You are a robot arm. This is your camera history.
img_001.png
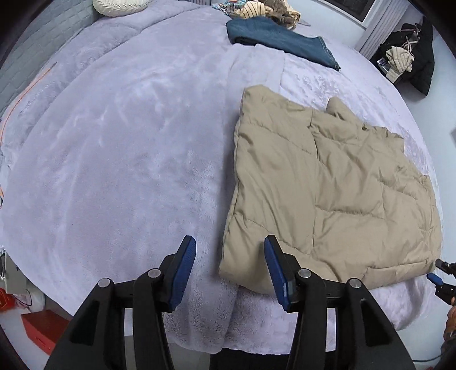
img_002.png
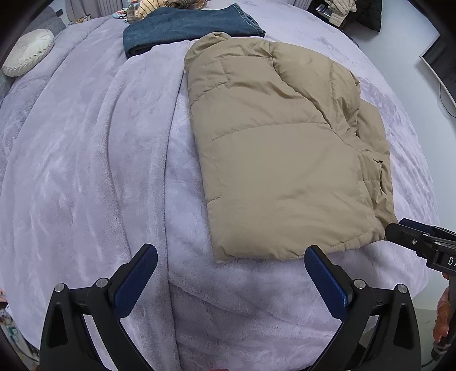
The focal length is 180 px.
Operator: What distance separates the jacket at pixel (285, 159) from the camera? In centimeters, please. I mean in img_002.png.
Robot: Roughly 14.4 cm.
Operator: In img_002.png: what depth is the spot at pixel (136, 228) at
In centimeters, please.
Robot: Approximately 20.4 cm.
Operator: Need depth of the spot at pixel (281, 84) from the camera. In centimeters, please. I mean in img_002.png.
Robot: 16.2 cm from the camera.
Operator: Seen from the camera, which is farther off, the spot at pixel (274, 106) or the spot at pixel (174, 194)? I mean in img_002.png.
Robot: The spot at pixel (174, 194) is further.
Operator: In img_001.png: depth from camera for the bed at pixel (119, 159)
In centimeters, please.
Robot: Estimated at 21.1 cm.
